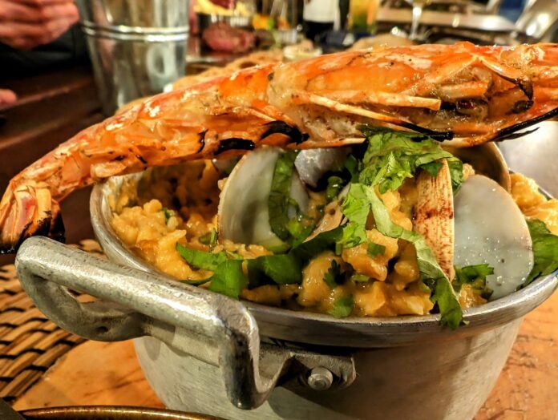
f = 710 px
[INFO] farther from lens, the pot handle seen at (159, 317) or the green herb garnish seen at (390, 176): green herb garnish
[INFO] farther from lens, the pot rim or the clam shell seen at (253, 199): clam shell
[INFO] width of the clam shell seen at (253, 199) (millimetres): 36
